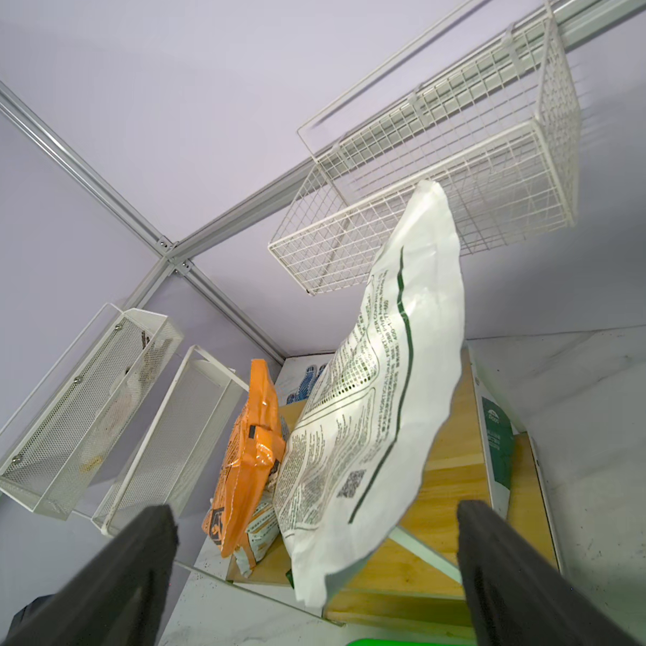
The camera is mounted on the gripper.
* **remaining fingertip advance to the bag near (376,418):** 74 mm
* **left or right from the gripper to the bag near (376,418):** right
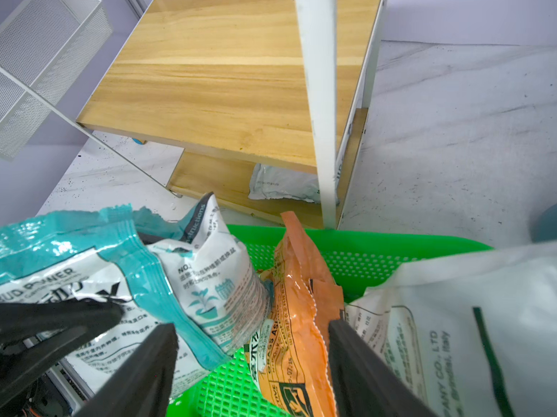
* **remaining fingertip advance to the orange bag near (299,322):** 59 mm
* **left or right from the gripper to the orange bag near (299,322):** right
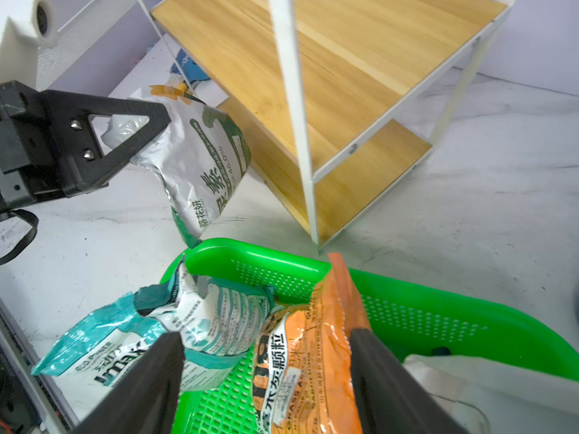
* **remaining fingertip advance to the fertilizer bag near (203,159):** 160 mm
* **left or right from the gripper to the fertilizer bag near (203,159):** left
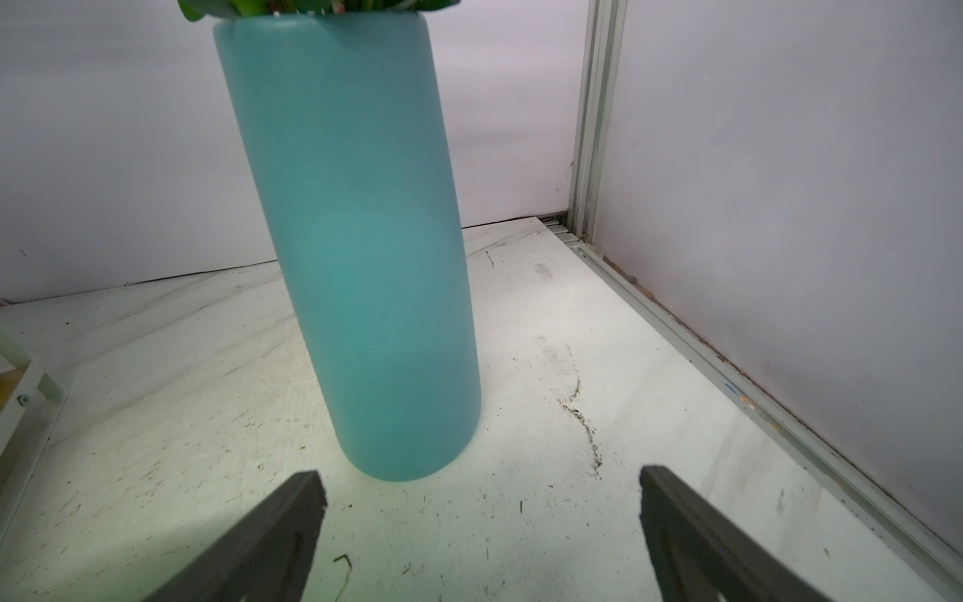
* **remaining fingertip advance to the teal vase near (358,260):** 57 mm
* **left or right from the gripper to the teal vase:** left
